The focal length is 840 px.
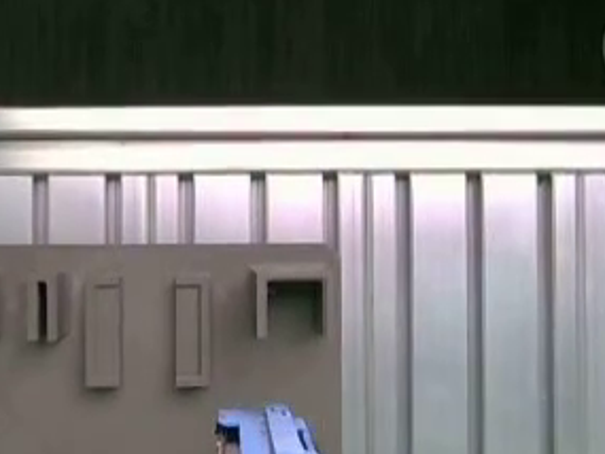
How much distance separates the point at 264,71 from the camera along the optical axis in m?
1.278

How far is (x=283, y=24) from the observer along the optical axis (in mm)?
1284

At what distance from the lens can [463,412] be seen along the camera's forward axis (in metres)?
0.472

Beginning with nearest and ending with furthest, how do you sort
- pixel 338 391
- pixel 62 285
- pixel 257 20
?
pixel 62 285
pixel 338 391
pixel 257 20

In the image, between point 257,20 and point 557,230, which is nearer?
point 557,230

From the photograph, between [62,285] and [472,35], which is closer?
[62,285]

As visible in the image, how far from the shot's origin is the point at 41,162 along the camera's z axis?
0.448 m

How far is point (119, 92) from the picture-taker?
125.3 cm

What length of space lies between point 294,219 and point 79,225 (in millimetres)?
117

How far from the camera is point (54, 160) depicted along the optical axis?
1.472 ft

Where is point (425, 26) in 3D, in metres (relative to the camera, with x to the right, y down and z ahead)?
(0.186, -0.307, 1.309)

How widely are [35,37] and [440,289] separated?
962 millimetres

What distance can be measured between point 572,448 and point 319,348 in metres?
0.154

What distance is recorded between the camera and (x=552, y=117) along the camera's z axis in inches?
18.87

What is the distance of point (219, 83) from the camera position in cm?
127.0

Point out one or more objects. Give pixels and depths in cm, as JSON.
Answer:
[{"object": "grey fixture", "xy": [145, 399], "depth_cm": 44.0}]

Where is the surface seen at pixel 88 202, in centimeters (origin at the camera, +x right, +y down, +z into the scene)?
(-11.7, -1.3, 45.1)

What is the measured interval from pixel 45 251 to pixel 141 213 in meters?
0.055
